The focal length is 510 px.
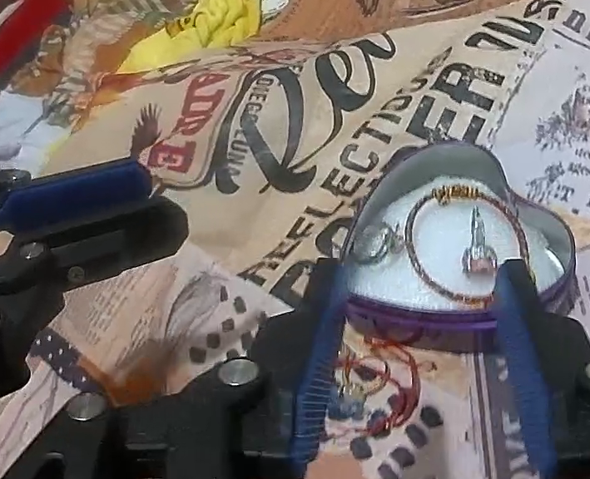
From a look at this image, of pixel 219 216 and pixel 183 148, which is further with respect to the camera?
pixel 183 148

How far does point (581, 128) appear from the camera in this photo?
0.818 ft

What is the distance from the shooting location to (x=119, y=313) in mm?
284

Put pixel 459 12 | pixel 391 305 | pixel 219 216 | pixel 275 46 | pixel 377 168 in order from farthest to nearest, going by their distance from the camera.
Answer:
1. pixel 275 46
2. pixel 459 12
3. pixel 219 216
4. pixel 377 168
5. pixel 391 305

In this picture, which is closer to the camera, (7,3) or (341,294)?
(341,294)

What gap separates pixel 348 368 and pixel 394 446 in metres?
0.04

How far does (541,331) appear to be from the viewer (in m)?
0.09

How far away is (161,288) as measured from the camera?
28.4cm

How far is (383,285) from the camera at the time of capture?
0.21 meters

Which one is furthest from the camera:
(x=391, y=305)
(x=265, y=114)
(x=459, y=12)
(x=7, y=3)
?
(x=7, y=3)

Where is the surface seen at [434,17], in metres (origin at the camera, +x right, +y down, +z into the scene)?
(0.141, -0.231, 0.484)

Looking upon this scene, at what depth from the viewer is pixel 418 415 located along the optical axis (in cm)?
19.5

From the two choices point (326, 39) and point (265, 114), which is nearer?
point (265, 114)

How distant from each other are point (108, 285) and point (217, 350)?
0.09 metres

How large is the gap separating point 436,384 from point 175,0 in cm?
97.4

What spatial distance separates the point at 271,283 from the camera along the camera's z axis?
256 mm

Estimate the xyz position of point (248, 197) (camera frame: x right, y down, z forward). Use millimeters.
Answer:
(-31, -27, 335)

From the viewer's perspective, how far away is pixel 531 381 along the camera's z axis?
0.08 metres

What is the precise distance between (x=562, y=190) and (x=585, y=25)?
0.17 metres

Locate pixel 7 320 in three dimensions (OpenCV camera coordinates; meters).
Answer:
(-0.066, 0.021, 0.104)

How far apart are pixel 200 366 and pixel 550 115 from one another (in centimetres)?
23.4

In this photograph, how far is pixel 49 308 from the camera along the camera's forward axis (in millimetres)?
119

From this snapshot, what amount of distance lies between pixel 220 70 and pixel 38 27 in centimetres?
100.4
